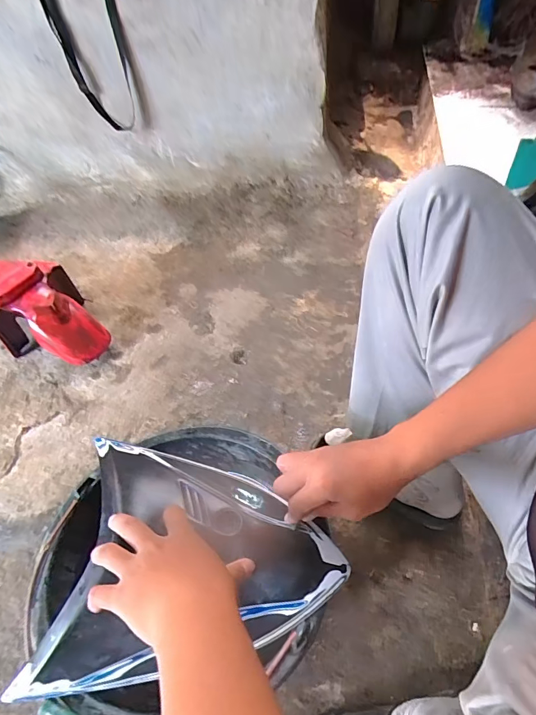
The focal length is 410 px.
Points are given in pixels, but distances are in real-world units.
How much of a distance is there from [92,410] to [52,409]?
93 mm

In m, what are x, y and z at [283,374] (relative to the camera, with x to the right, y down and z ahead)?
(0.042, 0.051, 0.904)

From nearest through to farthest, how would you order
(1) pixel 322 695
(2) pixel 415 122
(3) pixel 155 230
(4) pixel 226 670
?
1. (4) pixel 226 670
2. (1) pixel 322 695
3. (3) pixel 155 230
4. (2) pixel 415 122

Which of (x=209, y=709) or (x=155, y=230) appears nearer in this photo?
(x=209, y=709)

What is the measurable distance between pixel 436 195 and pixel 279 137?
102.8 centimetres

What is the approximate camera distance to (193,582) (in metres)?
0.285

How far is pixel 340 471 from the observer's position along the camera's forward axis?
0.374 meters

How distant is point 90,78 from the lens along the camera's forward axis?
1270 millimetres

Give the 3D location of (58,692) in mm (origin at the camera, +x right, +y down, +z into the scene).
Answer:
(-199, 324, 369)

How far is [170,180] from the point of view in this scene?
4.708ft

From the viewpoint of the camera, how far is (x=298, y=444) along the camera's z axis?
0.804m

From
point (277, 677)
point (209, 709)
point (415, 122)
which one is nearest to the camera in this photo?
point (209, 709)

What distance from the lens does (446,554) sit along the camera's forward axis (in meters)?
0.611

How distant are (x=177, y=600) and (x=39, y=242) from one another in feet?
4.381

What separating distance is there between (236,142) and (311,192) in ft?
0.838

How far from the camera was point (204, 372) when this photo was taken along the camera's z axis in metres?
0.949

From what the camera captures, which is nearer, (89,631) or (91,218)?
(89,631)

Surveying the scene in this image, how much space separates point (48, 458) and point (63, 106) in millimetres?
1007

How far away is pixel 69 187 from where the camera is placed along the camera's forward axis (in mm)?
1516

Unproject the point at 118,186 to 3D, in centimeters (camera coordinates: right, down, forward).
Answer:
(-44.7, -49.9, 145.6)

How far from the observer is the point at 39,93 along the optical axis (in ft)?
4.364

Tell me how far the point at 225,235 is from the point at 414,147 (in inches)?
28.22

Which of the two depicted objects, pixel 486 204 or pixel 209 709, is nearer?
pixel 209 709
